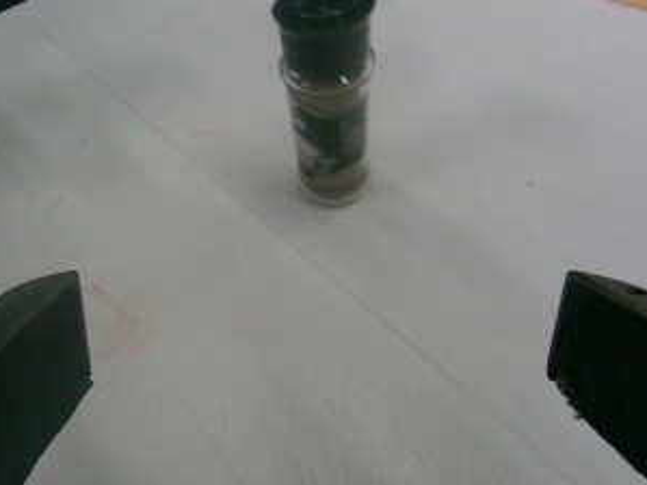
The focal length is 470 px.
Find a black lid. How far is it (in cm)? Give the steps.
Pixel: (323, 27)
Edge pixels: (282, 37), (366, 37)
Span in the image = 366 - 282 = 84 px
Actual span ≈ 3.4 cm
Depth = focal length * actual span / span in the image = 470 * 3.4 / 84 = 19.0 cm
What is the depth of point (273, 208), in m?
0.265
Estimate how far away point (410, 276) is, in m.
0.229
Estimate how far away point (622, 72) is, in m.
0.290
